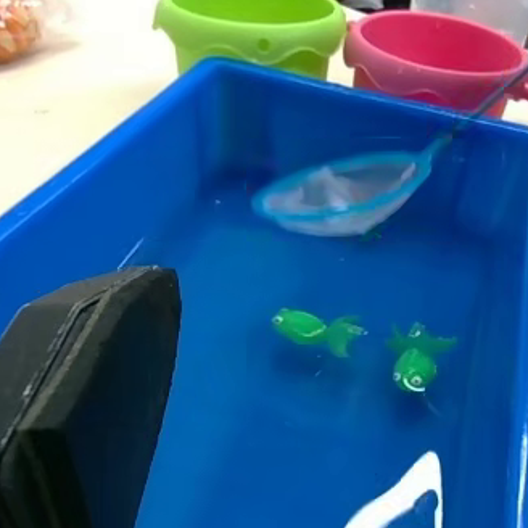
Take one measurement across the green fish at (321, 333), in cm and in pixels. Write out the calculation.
True size ≈ 3.4 cm
Opposite edges: (274, 327), (354, 338)
Apparent size = √((354 - 274)² + (338 - 327)²) = 81 px
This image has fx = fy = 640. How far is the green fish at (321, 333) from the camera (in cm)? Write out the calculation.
Depth = focal length · true size / apparent size = 640 · 3.4 / 81 = 26.9 cm
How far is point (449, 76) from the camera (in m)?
0.332
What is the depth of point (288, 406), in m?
0.241
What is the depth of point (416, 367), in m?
0.256
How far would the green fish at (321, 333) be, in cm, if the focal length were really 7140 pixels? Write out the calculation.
Depth = focal length · true size / apparent size = 7140 · 3.4 / 81 = 299.7 cm
